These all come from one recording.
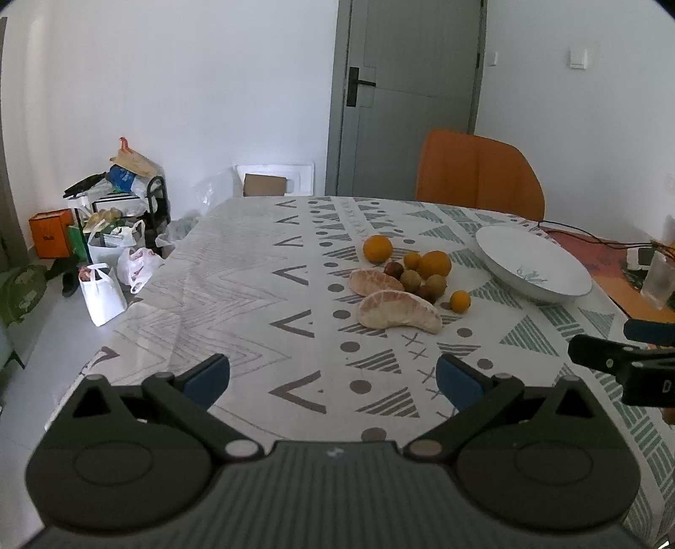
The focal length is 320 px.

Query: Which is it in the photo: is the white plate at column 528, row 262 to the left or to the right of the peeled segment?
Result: Right
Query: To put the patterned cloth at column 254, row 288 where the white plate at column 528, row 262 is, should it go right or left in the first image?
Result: Right
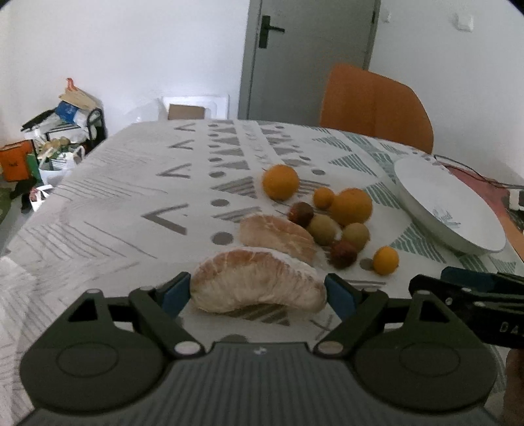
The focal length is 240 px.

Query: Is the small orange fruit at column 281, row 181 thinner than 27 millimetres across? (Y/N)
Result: N
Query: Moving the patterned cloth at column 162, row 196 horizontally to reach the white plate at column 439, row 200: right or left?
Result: Right
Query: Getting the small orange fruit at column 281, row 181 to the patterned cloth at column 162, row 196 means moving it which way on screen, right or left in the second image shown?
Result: Left
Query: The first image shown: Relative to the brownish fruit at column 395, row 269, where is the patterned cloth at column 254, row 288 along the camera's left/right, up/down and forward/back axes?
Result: Left 159 millimetres / down 22 millimetres / back 23 millimetres
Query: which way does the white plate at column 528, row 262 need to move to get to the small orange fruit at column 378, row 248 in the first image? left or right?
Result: Left
